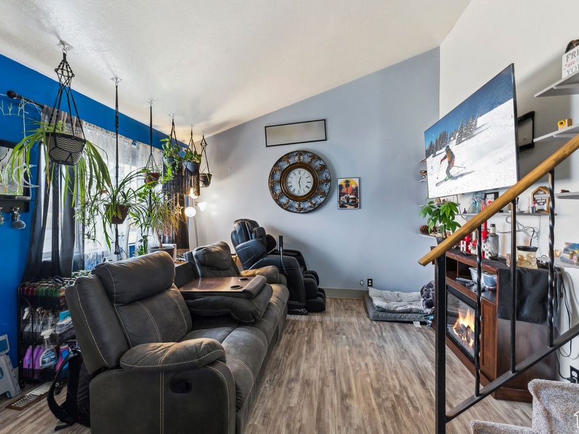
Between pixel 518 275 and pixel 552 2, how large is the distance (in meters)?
1.84

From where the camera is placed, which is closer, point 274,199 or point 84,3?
point 84,3

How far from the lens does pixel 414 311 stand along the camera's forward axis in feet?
10.6

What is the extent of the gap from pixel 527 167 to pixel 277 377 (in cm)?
258

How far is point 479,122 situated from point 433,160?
3.14ft

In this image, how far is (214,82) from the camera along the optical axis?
9.46 ft

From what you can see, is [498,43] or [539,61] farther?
[498,43]

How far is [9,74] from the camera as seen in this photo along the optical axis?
1.96m

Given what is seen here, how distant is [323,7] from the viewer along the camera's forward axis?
235 cm

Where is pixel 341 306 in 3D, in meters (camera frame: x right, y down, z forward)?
(0.71, 1.25, 3.79)

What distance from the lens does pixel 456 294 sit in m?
2.52

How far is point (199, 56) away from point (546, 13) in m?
2.62

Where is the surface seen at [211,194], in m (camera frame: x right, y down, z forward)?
(-1.39, -0.40, 4.69)

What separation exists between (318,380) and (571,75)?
2.49 meters

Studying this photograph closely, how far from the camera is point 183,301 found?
6.21 ft

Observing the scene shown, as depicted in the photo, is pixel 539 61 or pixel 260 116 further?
pixel 260 116

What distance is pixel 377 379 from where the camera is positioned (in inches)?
84.0

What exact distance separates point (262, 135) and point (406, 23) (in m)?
2.36

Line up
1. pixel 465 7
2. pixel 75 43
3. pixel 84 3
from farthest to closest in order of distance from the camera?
pixel 465 7, pixel 75 43, pixel 84 3

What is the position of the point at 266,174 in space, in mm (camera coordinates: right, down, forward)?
(-383, -698, 4424)

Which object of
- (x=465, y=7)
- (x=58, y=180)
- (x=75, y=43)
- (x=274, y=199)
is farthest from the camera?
(x=274, y=199)

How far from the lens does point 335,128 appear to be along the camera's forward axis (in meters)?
4.17

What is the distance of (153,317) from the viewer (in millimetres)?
1542
